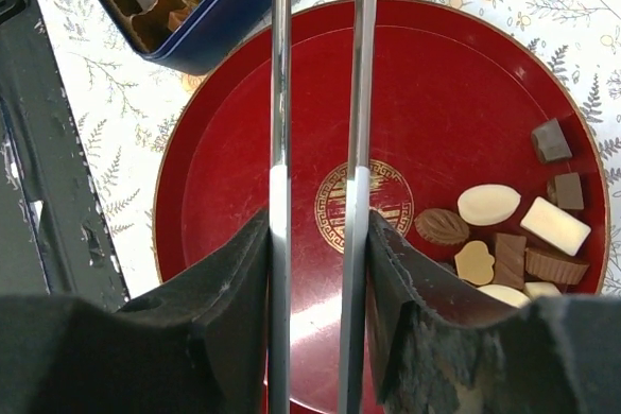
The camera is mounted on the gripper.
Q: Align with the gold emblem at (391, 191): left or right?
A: Right
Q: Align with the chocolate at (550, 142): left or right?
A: Right
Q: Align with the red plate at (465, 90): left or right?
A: Right
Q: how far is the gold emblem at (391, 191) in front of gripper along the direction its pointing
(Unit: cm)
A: Roughly 11.2 centimeters
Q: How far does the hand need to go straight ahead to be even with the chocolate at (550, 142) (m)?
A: Roughly 0.113 meters
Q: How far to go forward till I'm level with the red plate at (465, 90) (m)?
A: Roughly 0.169 meters
